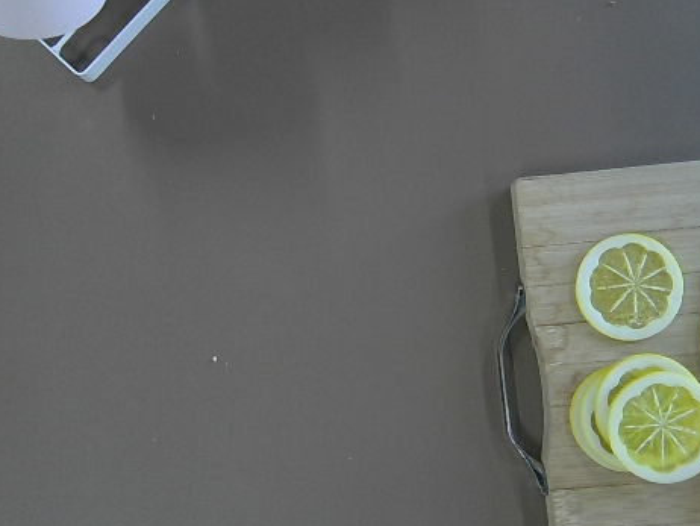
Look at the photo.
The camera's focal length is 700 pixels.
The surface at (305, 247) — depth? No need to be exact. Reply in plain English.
Along the camera's viewing axis, the surface at (305, 247) is 0.43 m out.
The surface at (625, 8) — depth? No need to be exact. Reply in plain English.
Along the camera's viewing axis, the surface at (625, 8) is 0.42 m out.
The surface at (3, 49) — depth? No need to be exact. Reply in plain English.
Along the camera's viewing axis, the surface at (3, 49) is 0.45 m out.
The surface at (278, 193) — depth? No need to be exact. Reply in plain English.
Along the camera's viewing axis, the surface at (278, 193) is 0.43 m out.
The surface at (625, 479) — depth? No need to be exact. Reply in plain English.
Along the camera's viewing axis, the surface at (625, 479) is 0.39 m out.
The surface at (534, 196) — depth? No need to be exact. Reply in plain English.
Along the camera's viewing axis, the surface at (534, 196) is 0.40 m out.
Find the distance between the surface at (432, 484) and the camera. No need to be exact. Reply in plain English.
The distance between the lens and the surface at (432, 484) is 0.41 m.
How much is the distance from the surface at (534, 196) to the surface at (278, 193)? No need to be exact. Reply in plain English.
A string stretched from the surface at (534, 196) to the surface at (278, 193) would measure 0.15 m.
